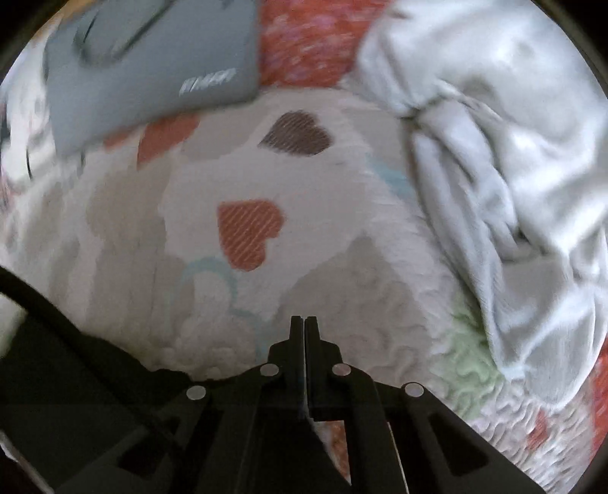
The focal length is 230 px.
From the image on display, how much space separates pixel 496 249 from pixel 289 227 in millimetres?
165

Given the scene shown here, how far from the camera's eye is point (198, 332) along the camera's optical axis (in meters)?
0.147

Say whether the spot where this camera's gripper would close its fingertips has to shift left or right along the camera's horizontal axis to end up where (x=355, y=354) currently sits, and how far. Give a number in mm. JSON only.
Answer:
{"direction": "right", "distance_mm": 34}

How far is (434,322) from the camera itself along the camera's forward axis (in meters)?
0.144

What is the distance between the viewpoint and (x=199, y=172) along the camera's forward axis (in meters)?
0.202

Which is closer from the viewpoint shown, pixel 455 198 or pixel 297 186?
pixel 455 198

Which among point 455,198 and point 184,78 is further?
point 184,78

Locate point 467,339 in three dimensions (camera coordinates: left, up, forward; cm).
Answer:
(-12.4, -5.7, 13.5)

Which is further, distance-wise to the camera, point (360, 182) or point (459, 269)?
point (360, 182)

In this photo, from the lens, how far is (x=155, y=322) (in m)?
0.146

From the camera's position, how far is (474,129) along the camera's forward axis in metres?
0.142

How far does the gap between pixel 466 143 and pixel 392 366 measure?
19.0cm

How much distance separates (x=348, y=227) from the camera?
0.176 meters

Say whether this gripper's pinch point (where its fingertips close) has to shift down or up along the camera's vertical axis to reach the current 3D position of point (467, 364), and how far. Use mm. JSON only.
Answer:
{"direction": "down", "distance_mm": 39}

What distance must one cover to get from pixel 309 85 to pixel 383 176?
275 millimetres

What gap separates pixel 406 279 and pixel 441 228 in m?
0.050

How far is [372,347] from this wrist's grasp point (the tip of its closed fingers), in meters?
0.051

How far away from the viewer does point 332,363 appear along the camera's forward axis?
0.084m

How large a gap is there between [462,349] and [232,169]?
0.809 feet

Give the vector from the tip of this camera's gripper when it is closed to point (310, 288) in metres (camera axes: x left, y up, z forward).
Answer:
(-0.006, 0.018, 0.032)

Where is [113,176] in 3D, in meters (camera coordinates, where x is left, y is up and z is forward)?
(0.226, 0.104, 0.203)

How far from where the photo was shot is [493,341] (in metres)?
0.116

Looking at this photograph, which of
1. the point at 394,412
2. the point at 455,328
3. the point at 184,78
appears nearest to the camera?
the point at 394,412

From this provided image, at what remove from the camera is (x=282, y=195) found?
0.192 metres

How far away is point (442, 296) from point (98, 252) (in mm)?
303

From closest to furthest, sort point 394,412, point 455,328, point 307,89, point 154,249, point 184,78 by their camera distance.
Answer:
point 394,412 → point 455,328 → point 154,249 → point 184,78 → point 307,89

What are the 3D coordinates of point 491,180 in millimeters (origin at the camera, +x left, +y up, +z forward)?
(-152, 65, 133)
